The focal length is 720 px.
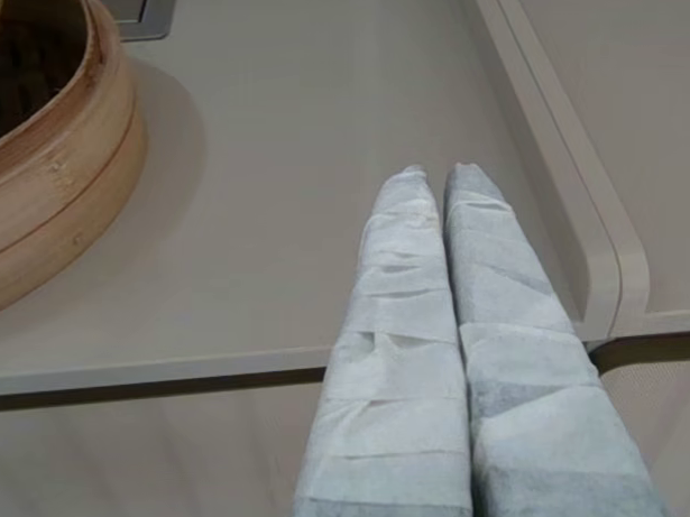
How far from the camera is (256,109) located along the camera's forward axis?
43.9 centimetres

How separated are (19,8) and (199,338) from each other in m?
0.261

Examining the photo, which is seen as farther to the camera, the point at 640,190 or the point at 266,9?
the point at 266,9

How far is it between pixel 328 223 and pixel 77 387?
0.140 metres

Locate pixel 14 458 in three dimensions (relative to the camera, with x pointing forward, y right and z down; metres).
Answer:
(0.355, -0.156, 0.094)

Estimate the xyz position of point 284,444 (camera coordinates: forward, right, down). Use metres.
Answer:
(0.359, -0.029, 0.090)

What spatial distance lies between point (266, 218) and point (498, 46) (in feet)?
0.568

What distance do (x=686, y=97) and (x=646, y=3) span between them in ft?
0.354

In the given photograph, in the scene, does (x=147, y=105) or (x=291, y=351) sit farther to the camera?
(x=147, y=105)

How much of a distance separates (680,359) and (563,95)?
0.504ft

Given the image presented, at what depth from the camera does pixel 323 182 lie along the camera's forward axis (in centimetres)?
39.4

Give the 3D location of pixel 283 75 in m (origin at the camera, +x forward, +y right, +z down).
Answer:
(0.458, -0.039, -0.117)

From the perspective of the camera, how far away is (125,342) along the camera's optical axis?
1.095 ft

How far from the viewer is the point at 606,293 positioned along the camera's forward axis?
31.1cm

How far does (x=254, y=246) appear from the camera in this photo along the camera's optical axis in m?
0.367

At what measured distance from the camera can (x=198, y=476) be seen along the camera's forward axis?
375 millimetres

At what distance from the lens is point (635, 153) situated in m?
0.394

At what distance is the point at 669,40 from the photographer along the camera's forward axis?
0.463m

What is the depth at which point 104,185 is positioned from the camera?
1.222 ft

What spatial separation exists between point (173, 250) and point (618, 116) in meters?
0.264
